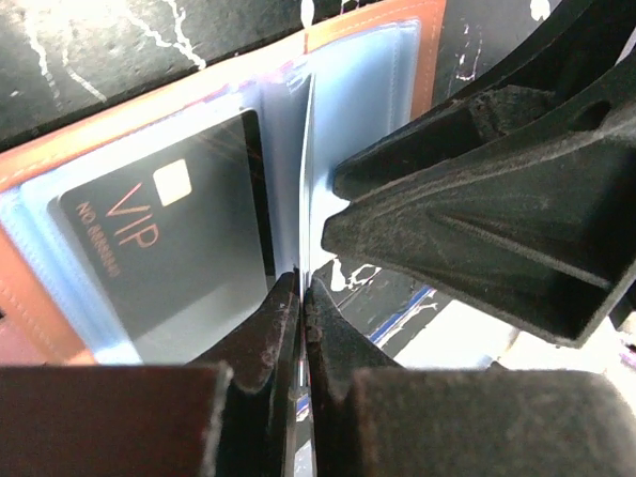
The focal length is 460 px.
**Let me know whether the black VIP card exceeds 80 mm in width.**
nope

